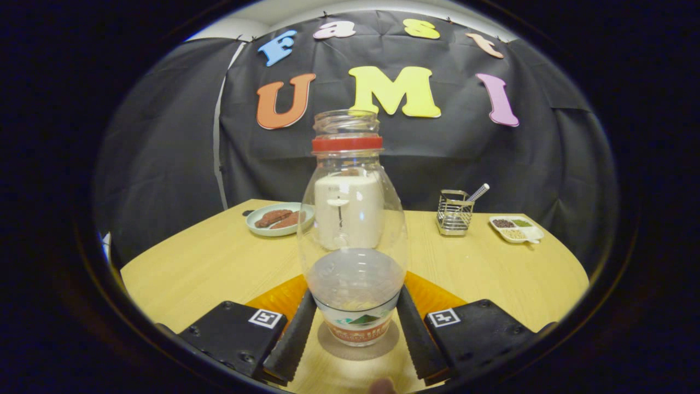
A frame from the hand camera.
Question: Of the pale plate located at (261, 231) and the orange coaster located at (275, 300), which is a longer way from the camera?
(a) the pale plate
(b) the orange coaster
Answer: (a)

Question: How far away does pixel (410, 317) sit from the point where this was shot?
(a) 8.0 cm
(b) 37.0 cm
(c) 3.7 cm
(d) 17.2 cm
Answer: (a)

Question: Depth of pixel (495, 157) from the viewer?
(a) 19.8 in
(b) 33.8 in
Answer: (a)

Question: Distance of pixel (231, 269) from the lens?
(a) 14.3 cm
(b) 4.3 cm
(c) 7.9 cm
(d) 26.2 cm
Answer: (d)

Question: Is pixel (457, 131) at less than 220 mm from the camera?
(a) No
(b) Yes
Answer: (a)

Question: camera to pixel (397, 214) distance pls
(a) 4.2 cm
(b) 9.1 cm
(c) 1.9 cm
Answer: (b)

